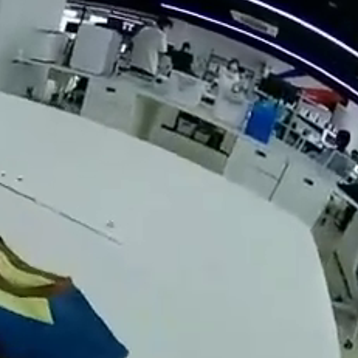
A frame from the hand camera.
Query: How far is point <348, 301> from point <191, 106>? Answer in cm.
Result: 199.7 cm
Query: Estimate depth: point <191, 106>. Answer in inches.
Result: 95.1 in
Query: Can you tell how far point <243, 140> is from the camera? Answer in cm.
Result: 229.3 cm
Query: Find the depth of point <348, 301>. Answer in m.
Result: 2.387 m
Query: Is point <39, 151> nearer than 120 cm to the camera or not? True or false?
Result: true
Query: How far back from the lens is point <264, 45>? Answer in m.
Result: 6.378 m
